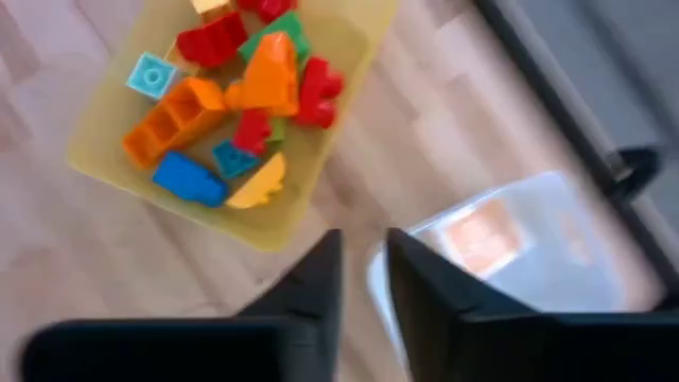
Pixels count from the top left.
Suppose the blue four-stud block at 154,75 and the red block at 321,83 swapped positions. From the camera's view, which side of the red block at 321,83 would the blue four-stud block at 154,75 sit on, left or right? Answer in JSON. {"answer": "right"}
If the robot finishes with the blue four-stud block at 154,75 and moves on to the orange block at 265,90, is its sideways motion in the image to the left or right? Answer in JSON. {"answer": "right"}
